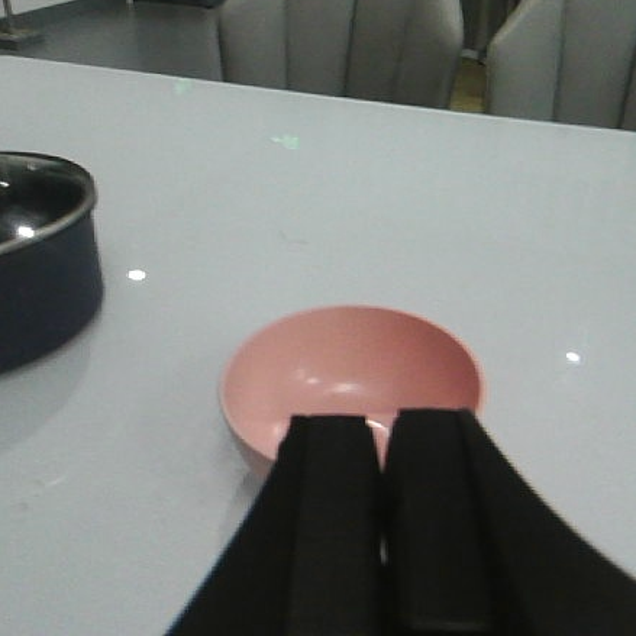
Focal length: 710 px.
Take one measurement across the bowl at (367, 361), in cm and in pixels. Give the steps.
Real size: about 13.1 cm
Opposite edges: (220, 401), (477, 366)
Apparent size = sqrt((477 - 220)^2 + (401 - 366)^2) = 259 px
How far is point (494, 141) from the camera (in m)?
0.83
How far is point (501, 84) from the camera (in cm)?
121.2
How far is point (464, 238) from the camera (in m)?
0.62
